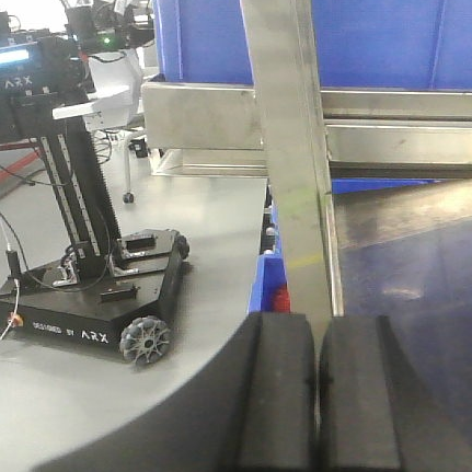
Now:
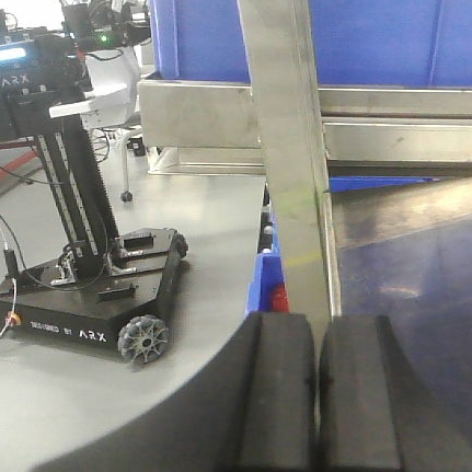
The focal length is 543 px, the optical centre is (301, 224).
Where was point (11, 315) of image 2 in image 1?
[13, 316]
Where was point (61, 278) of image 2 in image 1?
[64, 279]
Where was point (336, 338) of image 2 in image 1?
on the gripper
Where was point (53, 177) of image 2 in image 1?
[55, 179]
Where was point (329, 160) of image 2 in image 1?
[331, 162]
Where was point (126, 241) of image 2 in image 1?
[128, 242]
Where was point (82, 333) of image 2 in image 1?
[84, 334]
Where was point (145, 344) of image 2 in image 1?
[147, 345]
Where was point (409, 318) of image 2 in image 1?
[410, 318]
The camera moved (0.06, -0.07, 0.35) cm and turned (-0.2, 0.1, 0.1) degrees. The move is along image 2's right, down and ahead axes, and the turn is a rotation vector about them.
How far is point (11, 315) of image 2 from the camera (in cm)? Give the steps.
Same point in image 1: (13, 316)
Lens distortion: small
Corrected for the turn = (13, 316) rotated by (0.2, -0.1, -0.1) degrees = (12, 315)
Disparity in x = 12 - 11 = 1 px, too small to triangulate
Depth ≈ 168.2 cm
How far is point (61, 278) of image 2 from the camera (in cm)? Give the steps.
Same point in image 1: (64, 279)
Lens distortion: small
Corrected for the turn = (64, 279) rotated by (0.2, -0.1, -0.1) degrees = (63, 278)
Disparity in x = 63 - 61 = 2 px, too small to triangulate
Depth ≈ 177.3 cm
